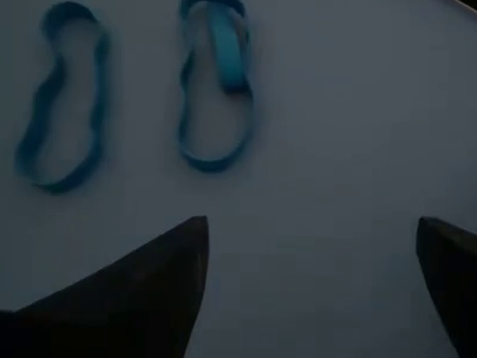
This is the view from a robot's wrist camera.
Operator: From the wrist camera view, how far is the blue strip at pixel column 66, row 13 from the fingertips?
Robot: 29.1 cm
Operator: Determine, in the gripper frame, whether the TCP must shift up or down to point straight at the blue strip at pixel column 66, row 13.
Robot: up
